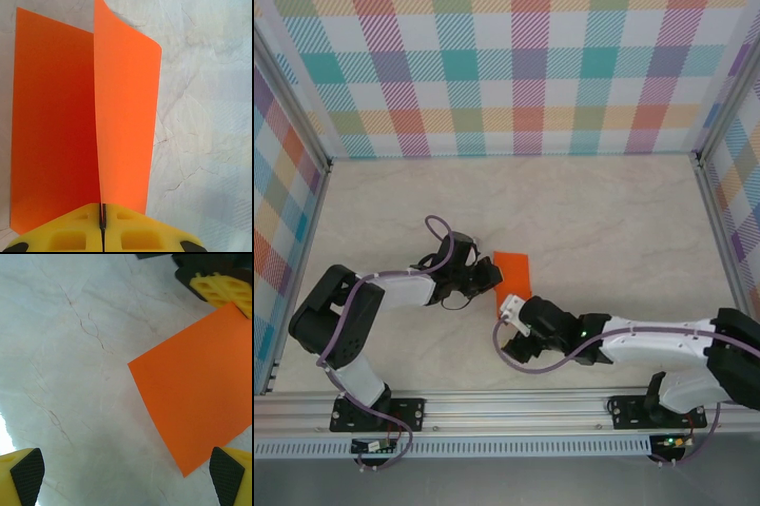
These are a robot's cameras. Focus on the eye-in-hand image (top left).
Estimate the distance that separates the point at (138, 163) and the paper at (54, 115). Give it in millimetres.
About 77 mm, straight-line.
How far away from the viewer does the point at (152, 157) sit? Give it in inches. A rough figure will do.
It's about 7 in away.
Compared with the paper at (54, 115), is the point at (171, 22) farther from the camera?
Yes
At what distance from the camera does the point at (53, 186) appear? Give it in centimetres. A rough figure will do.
Looks like 11 cm.
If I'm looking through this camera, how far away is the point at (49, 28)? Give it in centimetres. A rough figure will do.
About 10 cm.
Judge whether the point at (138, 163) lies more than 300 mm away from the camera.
No
